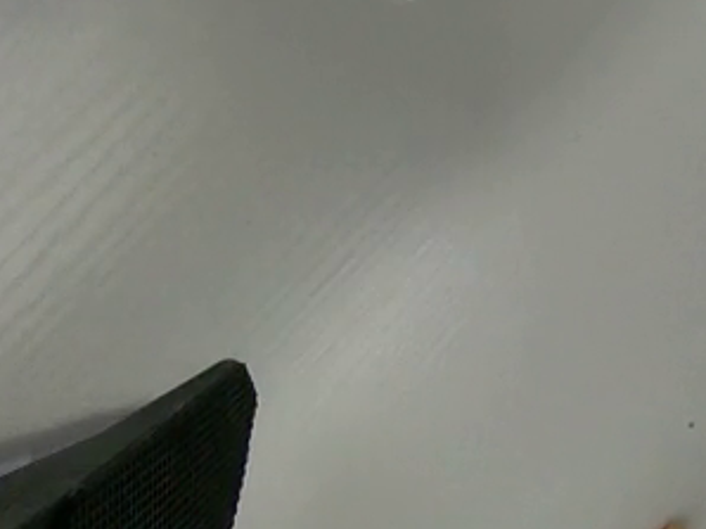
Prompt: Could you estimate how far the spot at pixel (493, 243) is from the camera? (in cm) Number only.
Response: 28.4

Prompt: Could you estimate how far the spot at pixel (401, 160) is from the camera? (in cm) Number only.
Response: 25.7

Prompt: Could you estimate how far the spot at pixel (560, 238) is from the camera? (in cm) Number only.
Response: 29.2

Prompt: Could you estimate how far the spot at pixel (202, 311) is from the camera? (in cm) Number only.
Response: 25.9

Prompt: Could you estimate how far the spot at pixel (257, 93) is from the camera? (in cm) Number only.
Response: 23.3

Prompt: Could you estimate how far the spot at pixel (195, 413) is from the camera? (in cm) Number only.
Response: 12.5

